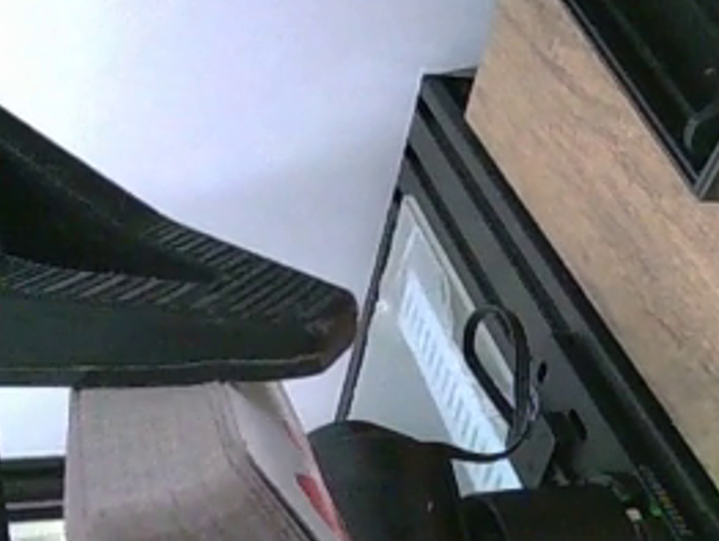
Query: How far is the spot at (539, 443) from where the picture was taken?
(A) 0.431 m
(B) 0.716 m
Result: A
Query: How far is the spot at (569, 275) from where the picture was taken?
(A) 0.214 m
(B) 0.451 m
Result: B
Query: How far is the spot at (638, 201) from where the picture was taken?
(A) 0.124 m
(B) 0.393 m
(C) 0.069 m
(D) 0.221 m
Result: B
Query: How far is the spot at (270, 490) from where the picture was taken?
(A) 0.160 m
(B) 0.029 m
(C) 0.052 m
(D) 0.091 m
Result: D
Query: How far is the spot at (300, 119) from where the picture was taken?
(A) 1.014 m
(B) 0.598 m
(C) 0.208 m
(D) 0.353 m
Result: B
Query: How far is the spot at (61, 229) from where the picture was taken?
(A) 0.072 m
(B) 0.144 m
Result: B
